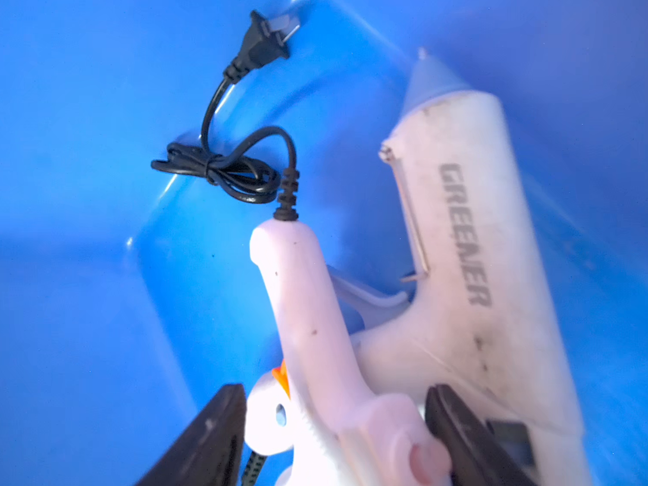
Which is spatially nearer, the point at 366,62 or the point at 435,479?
the point at 435,479

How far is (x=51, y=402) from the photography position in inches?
6.92

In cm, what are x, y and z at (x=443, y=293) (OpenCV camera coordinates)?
(3.9, 1.5, 9.2)

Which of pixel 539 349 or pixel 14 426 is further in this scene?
pixel 14 426

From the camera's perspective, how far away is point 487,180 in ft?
0.288

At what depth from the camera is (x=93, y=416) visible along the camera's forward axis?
0.182 m

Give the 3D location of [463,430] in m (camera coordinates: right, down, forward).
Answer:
(0.038, 0.047, 0.076)

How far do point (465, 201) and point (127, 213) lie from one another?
0.250 metres

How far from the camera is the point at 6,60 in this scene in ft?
0.498

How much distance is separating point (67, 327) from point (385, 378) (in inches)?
8.44

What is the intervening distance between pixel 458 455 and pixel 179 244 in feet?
0.730

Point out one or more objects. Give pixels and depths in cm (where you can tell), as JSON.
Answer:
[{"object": "storage box", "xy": [53, 202], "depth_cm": 20.8}, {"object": "white glue gun", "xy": [313, 319]}]

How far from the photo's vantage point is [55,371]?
18.5cm

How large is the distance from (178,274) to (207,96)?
0.410 ft

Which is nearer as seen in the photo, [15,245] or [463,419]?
[463,419]

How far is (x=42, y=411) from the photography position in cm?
17.1

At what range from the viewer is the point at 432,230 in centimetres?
9.4

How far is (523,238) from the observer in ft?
0.277
